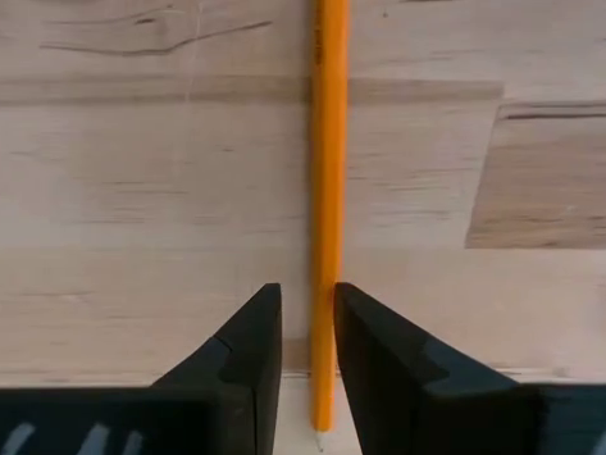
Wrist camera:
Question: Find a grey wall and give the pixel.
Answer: Not in this picture.

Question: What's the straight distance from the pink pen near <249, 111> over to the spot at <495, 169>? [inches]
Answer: Not in frame.

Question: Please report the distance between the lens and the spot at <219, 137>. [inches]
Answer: 3.9 in.

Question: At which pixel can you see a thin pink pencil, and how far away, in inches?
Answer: No thin pink pencil visible.

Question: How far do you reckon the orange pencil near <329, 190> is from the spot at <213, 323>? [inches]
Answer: 2.1 in.

